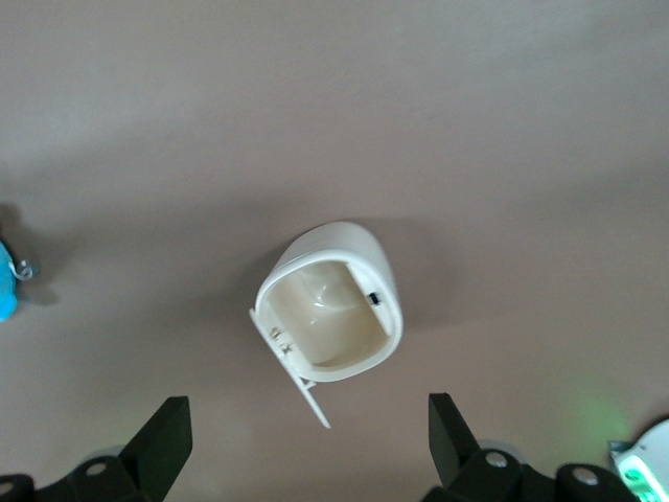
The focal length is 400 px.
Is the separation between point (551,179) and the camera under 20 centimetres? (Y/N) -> N
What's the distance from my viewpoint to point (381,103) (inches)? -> 17.1
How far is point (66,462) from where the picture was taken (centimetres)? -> 66.8
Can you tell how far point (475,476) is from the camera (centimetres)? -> 8.9
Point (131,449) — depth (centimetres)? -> 10.5
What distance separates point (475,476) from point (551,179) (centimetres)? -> 43.6
